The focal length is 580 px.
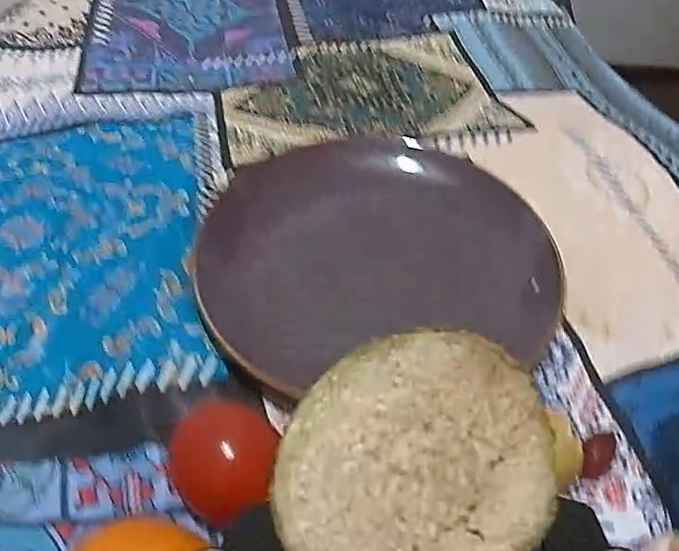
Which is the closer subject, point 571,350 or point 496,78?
point 571,350

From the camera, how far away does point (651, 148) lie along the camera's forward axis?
427 millimetres

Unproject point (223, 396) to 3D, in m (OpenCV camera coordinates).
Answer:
(-0.054, 0.054, 0.254)

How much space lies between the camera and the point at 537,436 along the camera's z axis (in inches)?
3.22

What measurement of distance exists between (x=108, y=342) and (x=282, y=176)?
0.466 feet

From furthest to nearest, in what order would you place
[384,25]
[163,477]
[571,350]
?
[384,25] → [571,350] → [163,477]

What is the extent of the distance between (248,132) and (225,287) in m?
0.188

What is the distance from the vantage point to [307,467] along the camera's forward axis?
0.271 feet

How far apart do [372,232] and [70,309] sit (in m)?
0.172

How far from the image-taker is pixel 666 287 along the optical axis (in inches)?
12.63

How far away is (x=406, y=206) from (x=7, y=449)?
0.256m

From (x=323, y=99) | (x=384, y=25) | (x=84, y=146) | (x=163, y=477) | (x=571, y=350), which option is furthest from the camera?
(x=384, y=25)

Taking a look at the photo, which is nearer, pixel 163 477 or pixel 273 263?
pixel 163 477

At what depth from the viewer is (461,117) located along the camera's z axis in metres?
0.447

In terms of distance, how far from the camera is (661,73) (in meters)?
1.865

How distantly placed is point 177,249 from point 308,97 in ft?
0.703

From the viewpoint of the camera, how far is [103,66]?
457mm

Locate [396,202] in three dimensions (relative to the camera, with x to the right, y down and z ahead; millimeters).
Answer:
(34, -44, 340)

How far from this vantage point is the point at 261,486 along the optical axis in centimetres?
19.9

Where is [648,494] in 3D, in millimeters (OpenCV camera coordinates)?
(142, 102, 226)

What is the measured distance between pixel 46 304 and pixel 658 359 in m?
0.338

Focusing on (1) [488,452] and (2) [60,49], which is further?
(2) [60,49]

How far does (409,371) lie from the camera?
8.9 centimetres
